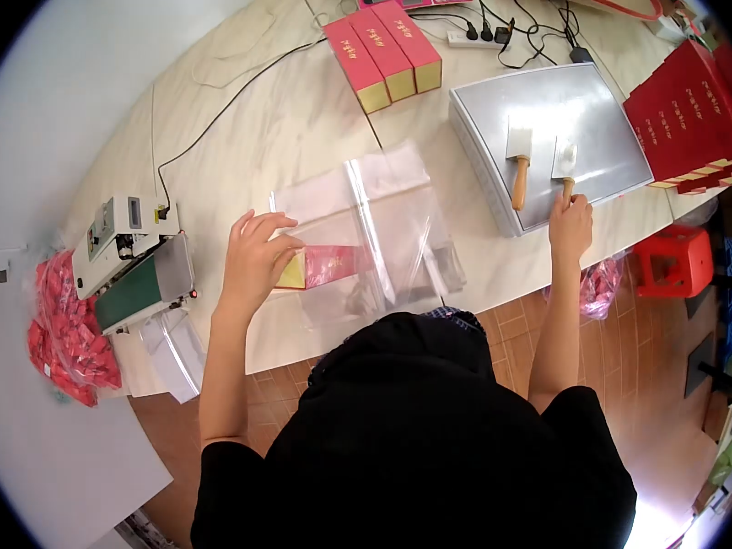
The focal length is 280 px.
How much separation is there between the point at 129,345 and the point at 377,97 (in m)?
1.228

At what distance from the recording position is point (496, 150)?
17.11 inches

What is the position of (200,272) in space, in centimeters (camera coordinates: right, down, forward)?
(-50.3, -0.8, 75.1)

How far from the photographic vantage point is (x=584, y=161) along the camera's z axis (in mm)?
393

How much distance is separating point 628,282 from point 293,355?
172.9 cm

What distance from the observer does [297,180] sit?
66.1cm

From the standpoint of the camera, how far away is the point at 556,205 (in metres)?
0.370

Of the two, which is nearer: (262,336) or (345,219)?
(345,219)

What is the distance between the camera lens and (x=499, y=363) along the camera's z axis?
4.222 feet

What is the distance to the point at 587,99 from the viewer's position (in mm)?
377

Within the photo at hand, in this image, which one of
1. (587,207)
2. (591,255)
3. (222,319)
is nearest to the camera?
(222,319)

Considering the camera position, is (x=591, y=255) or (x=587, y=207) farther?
(x=591, y=255)

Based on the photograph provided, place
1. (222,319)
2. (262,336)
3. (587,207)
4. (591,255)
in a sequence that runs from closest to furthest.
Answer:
(222,319) < (587,207) < (591,255) < (262,336)

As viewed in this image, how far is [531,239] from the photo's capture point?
1.835 ft

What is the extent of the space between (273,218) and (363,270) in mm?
330

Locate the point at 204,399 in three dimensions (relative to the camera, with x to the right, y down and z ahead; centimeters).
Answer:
(-22.0, 16.9, 30.9)

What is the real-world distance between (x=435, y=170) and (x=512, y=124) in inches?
8.22

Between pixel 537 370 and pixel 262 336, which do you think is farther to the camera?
pixel 262 336

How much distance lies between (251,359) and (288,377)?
88.5cm

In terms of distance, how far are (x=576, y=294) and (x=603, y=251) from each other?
0.343 metres

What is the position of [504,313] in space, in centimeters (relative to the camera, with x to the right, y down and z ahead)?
(67.0, 19.2, 124.4)

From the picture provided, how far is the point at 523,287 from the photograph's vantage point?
57.9cm

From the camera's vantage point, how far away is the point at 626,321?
1.088 m
